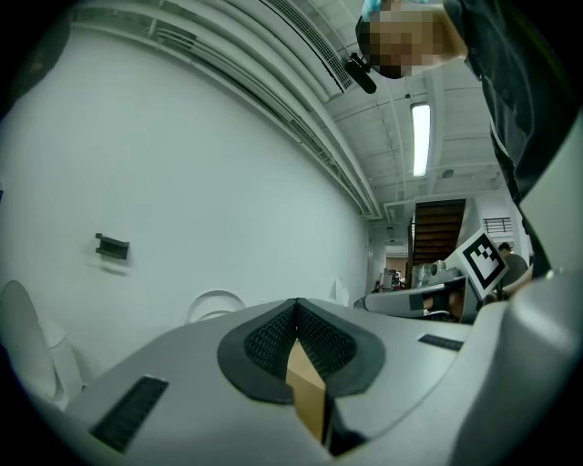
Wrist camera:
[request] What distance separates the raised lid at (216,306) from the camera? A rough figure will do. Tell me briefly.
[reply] 61 centimetres, roughly.
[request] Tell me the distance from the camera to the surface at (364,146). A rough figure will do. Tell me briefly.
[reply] Depth: 183 centimetres.
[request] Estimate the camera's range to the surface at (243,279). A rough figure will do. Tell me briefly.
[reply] Approximately 99 centimetres.
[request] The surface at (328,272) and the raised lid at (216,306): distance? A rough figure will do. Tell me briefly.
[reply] Around 166 centimetres.
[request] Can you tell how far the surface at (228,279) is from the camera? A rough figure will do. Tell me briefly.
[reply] It's roughly 90 centimetres from the lens.
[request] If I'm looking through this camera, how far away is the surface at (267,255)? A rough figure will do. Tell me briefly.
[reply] Close to 118 centimetres.
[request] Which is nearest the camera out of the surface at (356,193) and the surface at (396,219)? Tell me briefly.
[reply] The surface at (356,193) is nearer the lens.
